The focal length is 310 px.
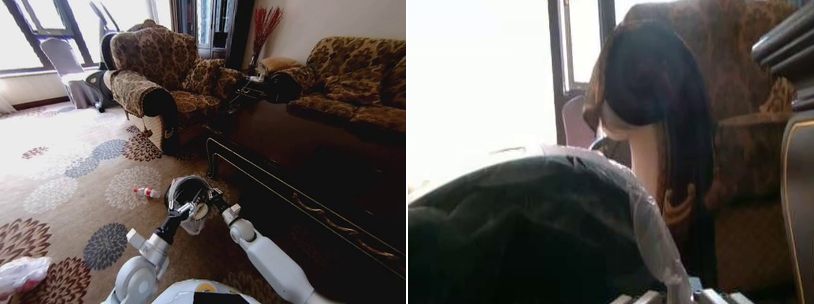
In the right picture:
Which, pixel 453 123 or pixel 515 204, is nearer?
pixel 515 204

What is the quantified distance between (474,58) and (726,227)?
300.2 centimetres

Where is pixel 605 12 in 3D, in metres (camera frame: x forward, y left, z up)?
(3.526, 0.046, 1.134)

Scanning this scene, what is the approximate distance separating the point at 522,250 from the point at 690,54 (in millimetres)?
757

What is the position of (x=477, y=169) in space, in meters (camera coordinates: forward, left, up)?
(0.250, 0.099, -0.010)

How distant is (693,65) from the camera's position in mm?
881

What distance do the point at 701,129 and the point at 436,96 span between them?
2987 millimetres

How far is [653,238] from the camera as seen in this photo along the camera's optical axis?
0.21 metres

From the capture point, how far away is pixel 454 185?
242 mm

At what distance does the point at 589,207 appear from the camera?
0.24m

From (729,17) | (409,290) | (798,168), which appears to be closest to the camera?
(409,290)

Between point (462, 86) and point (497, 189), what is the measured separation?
3281mm

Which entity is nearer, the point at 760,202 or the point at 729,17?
the point at 760,202

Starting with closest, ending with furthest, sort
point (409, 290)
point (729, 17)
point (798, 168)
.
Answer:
1. point (409, 290)
2. point (798, 168)
3. point (729, 17)

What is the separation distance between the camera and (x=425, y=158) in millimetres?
3107

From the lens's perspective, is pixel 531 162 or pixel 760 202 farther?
pixel 760 202

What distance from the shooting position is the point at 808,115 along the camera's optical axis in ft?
1.35

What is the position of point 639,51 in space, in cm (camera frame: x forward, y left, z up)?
(86.6, -7.8, 20.3)

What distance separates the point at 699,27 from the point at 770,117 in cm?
71.7

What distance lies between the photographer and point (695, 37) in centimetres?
146.1

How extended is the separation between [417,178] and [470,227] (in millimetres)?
3156

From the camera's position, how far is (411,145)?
3112mm

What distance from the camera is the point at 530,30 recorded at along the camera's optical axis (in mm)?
3503
